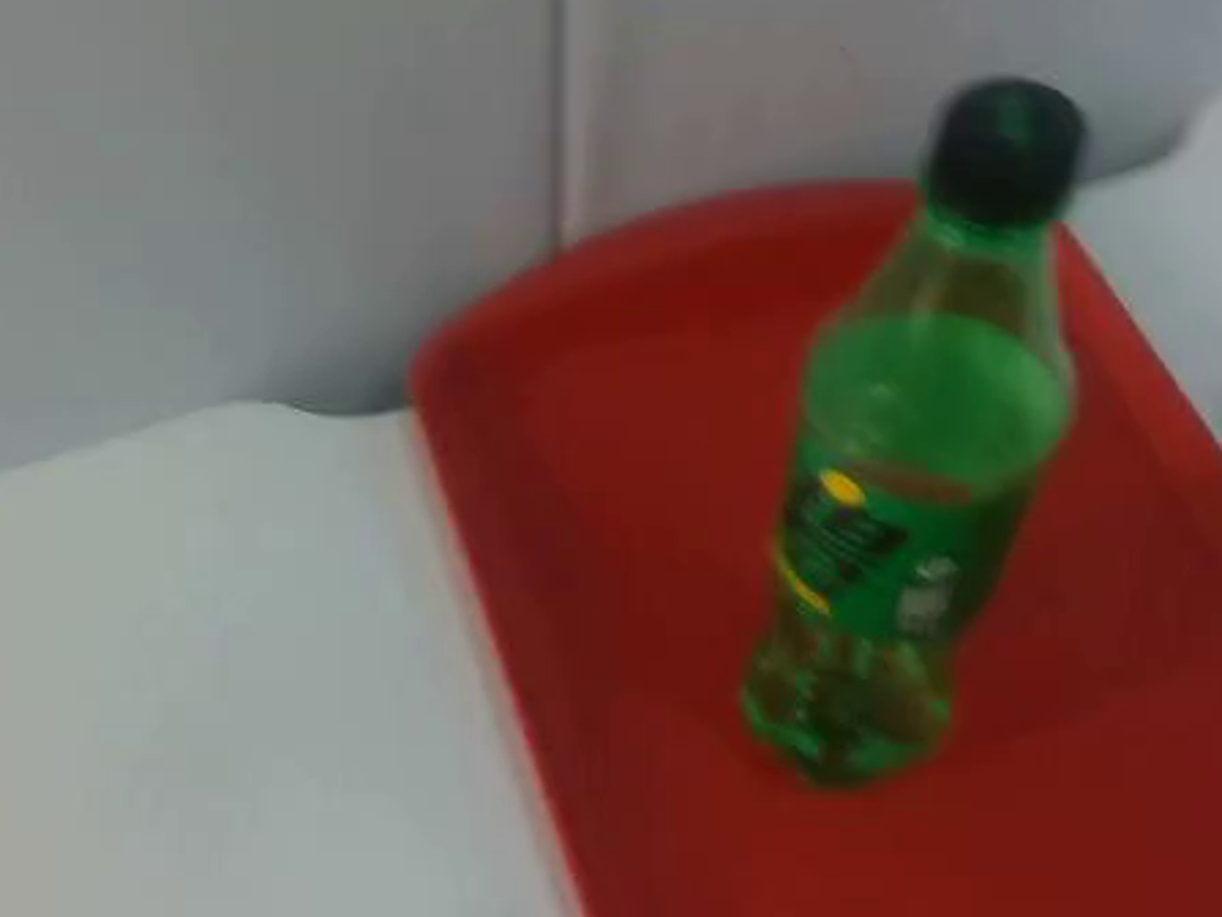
the standing bottle at (898,544) real width: 0.059 meters
